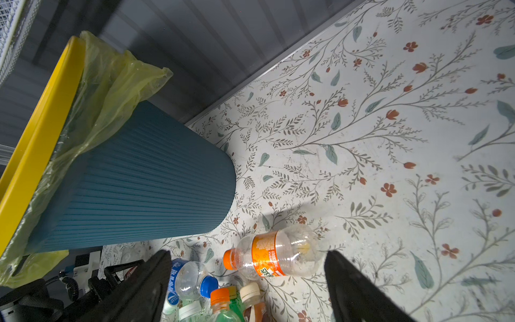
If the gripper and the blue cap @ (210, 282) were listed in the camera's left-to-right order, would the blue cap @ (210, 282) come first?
Yes.
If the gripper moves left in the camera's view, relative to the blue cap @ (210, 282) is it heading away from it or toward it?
Toward it.
